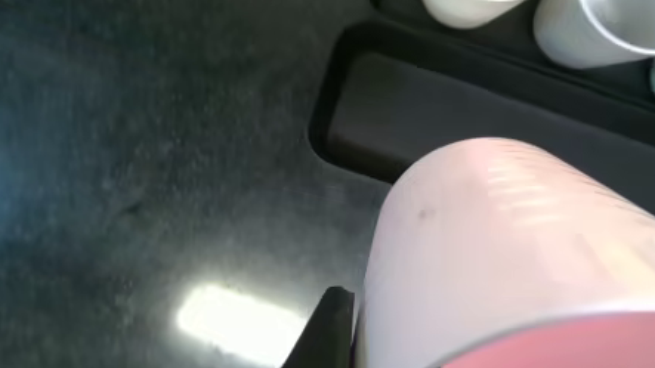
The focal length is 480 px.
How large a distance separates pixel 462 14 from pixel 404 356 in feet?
0.78

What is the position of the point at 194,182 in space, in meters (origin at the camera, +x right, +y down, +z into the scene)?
(-0.087, -0.001, 0.317)

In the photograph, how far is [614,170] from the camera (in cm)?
30.2

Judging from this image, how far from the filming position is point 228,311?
12.38 inches

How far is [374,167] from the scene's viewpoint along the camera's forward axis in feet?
1.02

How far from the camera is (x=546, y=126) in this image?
0.30 metres

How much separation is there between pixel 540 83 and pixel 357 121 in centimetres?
11.5

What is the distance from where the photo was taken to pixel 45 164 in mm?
322

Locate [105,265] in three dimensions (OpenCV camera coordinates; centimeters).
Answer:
(-14.6, 5.3, 31.9)

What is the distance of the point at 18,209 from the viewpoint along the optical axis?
1.058 feet

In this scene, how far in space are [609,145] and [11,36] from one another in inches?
15.92

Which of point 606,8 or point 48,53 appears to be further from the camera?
point 48,53

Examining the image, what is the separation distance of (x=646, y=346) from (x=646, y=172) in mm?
239

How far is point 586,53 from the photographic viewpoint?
0.25 meters

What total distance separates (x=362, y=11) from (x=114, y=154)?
19.0 centimetres

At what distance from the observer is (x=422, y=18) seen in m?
0.31

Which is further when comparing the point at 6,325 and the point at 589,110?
the point at 6,325

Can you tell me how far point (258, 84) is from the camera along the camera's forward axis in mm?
315

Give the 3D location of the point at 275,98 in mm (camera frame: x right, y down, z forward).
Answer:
(-34, -57, 315)

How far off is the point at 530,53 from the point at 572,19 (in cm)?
6.7
